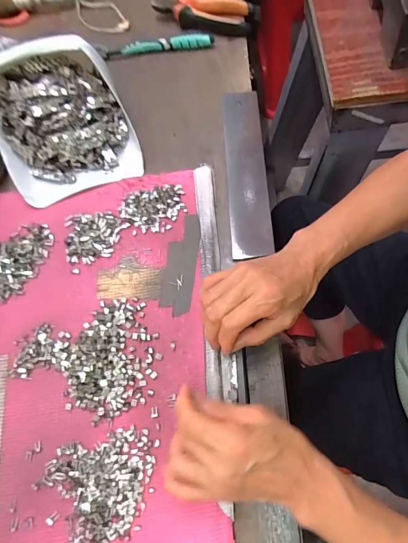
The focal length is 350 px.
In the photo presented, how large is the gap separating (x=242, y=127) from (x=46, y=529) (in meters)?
0.489

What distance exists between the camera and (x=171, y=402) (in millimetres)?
354

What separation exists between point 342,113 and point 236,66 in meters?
0.172

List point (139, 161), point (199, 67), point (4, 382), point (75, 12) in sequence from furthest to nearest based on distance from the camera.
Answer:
1. point (75, 12)
2. point (199, 67)
3. point (139, 161)
4. point (4, 382)

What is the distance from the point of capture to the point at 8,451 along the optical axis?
37.5 centimetres

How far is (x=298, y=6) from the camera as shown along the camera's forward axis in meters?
1.128

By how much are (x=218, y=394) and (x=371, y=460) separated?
0.997 ft

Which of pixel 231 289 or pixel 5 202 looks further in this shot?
pixel 5 202

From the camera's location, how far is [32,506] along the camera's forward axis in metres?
0.347

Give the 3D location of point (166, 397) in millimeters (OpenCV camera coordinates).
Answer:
(-32, 130, 357)

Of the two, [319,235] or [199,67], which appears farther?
[199,67]

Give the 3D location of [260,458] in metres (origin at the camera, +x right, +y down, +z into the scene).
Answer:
(0.046, 0.144, 0.253)

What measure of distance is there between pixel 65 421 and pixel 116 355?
78 millimetres

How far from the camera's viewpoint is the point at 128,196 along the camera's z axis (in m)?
0.462

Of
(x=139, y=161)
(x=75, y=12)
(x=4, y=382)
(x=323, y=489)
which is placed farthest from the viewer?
(x=75, y=12)

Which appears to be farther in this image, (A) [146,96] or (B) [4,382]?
(A) [146,96]

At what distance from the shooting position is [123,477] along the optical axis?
0.334 metres

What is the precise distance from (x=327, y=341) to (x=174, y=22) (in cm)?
65.6

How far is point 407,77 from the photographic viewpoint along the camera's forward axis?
50.5cm

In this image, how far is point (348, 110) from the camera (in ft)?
1.752

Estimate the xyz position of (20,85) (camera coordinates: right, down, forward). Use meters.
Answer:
(-0.204, -0.216, 0.492)

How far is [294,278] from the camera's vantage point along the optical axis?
312 millimetres

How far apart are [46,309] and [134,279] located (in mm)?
101
